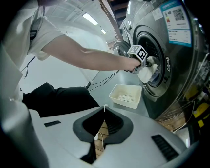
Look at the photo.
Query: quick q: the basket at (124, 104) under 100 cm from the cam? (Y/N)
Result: Y
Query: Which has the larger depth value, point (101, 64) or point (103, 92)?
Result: point (103, 92)
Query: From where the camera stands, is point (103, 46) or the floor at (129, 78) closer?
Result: floor at (129, 78)
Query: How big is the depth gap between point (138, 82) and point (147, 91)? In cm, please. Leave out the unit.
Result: 40.0
